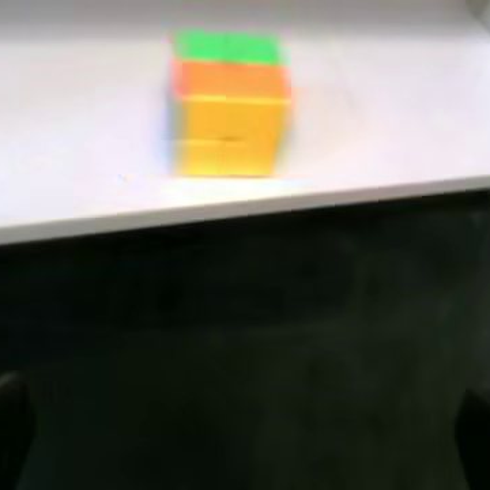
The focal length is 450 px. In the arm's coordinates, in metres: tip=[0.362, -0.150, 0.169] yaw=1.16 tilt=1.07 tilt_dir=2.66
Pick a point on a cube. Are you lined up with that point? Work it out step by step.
Cube: pixel (230, 87)
Spot straight below the gripper: (205, 471)
Error right in the picture ≈ -0.006 m (measured in the arm's xy plane; from this camera angle, the point appears right of the landing spot)
Error up in the picture ≈ 0.135 m
Picture right, in the arm's axes = (cos(yaw), sin(yaw)) = (cos(1.16), sin(1.16)) = (0.399, 0.917)
Picture up, in the arm's axes = (-sin(yaw), cos(yaw)) = (-0.917, 0.399)
Move = error right × picture right + error up × picture up = -0.006 × (0.399, 0.917) + 0.135 × (-0.917, 0.399) = (-0.126, 0.048) m
Target = tip + move = (0.362, -0.150) + (-0.126, 0.048) = (0.236, -0.102) m
Distance to move = √((-0.126)² + 0.048²) = 0.135 m
Lined up (within 0.02 m)? 0.135 ≥ 0.02, so no
